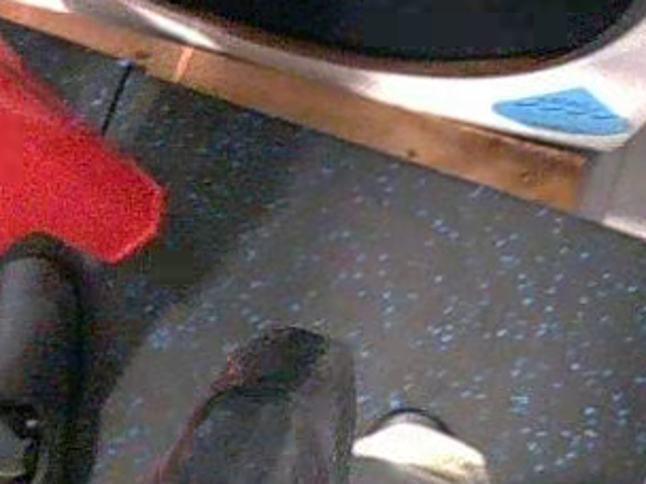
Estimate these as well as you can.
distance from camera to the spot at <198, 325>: 64.6 centimetres.
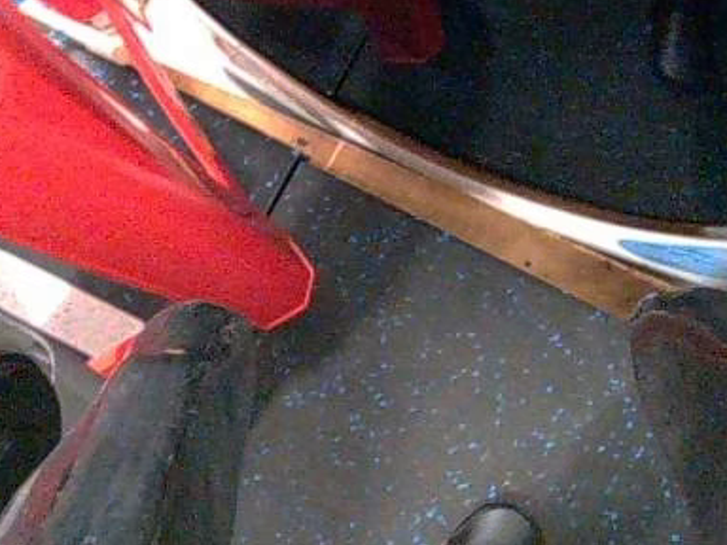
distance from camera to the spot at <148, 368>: 7.3 centimetres.
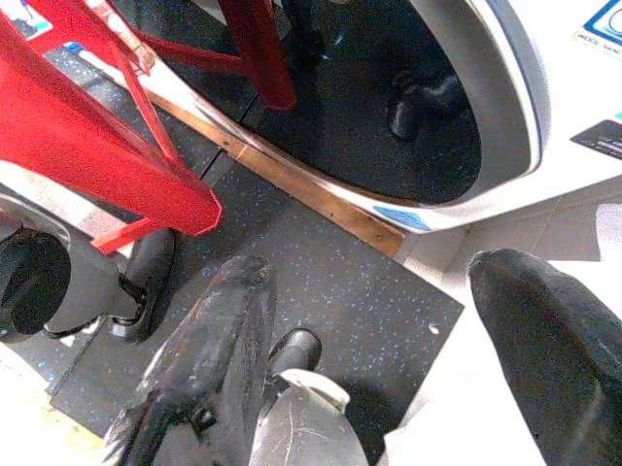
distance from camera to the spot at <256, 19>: 47.0 centimetres.
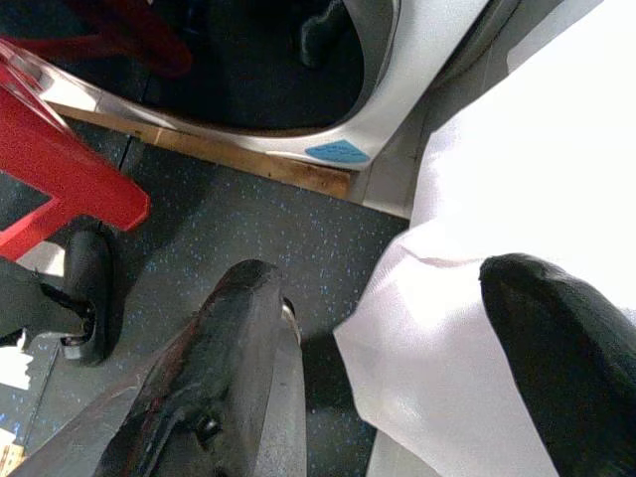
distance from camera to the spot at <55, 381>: 59.9 centimetres.
